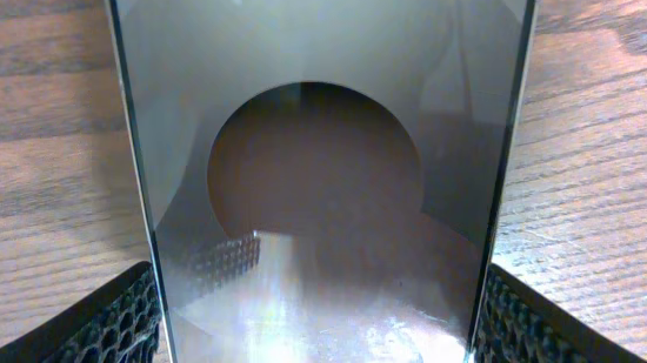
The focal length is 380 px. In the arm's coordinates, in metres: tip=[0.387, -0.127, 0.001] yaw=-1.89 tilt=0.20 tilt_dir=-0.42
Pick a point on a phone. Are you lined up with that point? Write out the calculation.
Phone: pixel (321, 55)
Going straight down, the gripper lands at: (316, 280)
Gap right in the picture ≈ 0.001 m
Gap up in the picture ≈ 0.056 m
Picture right, in the arm's axes = (cos(yaw), sin(yaw)) = (cos(-1.89), sin(-1.89)) = (-0.314, -0.949)
Picture up, in the arm's axes = (-sin(yaw), cos(yaw)) = (0.949, -0.314)
Move = gap right * picture right + gap up * picture up = 0.001 * (-0.314, -0.949) + 0.056 * (0.949, -0.314) = (0.053, -0.019) m
Goal = tip + move = (0.387, -0.127) + (0.053, -0.019) = (0.440, -0.146) m
Length of the move = sqrt(0.053^2 + (-0.019)^2) = 0.056 m
Lined up (within 0.02 m)? 0.056 >= 0.02, so no
